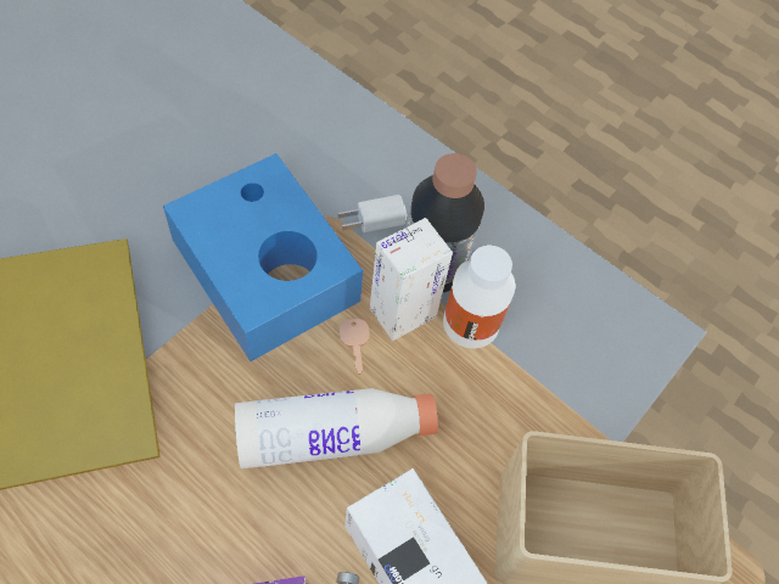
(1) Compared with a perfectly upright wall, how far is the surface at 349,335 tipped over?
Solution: 90°
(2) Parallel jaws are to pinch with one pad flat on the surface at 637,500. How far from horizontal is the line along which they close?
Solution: 90°
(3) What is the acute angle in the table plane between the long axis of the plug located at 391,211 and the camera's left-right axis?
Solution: 16°
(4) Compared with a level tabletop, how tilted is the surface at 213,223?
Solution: 0°
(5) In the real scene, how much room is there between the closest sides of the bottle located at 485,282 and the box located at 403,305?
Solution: 0.006 m
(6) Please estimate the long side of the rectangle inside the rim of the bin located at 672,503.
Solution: 0.126 m
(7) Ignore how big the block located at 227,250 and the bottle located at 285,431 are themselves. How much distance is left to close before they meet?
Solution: 0.044 m
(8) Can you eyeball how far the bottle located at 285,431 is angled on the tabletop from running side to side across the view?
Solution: 8°
